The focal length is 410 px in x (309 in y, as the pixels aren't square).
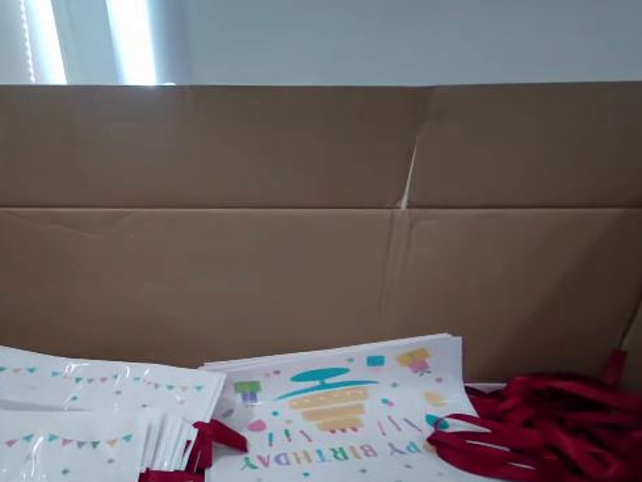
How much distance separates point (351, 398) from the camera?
0.615 metres

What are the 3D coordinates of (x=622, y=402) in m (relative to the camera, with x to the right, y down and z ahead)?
(0.428, 0.304, 0.583)

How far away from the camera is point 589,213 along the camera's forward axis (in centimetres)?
63.5

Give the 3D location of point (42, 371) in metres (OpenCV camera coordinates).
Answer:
(-0.410, 0.245, 0.519)

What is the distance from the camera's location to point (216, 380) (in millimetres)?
537

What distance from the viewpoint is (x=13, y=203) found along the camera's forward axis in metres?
0.543

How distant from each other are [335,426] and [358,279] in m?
0.298

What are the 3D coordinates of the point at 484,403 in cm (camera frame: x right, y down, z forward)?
(26.0, 33.5, 62.0)

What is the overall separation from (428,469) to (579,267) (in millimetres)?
431

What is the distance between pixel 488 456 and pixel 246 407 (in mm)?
355

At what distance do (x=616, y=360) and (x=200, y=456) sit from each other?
651 mm

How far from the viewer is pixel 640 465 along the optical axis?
446mm

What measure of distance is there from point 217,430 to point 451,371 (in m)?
0.387

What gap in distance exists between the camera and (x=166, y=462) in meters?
0.385

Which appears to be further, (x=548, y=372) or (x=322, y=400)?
(x=548, y=372)

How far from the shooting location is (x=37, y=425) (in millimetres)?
412

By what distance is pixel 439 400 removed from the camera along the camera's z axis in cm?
62.6

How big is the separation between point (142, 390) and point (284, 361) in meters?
0.221

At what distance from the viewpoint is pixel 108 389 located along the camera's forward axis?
1.673 ft
